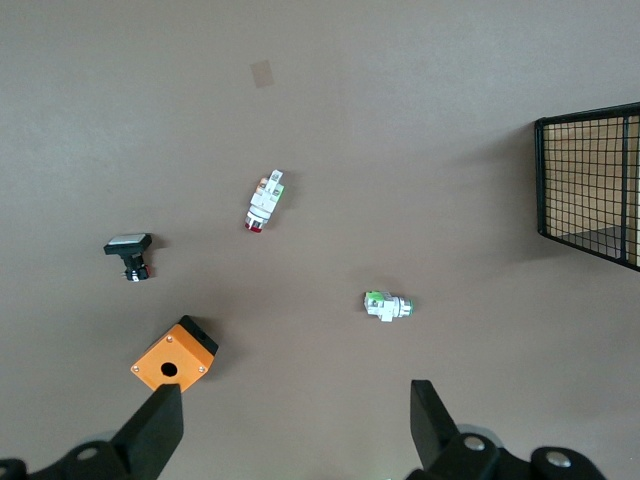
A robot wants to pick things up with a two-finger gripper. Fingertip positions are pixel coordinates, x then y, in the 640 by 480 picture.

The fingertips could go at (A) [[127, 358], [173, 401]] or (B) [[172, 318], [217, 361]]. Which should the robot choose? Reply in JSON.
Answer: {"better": "B", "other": "slips"}

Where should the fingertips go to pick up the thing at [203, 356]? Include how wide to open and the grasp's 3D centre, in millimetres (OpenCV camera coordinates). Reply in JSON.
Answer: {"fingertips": [[158, 329], [218, 358]], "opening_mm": 90, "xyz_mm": [-184, 136, 529]}

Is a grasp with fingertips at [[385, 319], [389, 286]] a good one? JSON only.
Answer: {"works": true}

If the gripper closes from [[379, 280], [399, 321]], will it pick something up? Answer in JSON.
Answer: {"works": true}

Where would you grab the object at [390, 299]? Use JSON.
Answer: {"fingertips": [[379, 327], [386, 277]]}

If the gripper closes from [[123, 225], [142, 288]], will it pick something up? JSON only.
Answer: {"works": true}

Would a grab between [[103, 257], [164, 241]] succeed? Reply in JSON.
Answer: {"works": true}

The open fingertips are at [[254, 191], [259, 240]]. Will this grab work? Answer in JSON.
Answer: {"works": false, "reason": "finger_hits_object"}

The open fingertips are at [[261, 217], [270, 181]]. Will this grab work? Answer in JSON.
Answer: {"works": false, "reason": "too_narrow"}

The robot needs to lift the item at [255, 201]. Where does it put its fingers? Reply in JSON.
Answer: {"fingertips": [[248, 191], [283, 207]]}

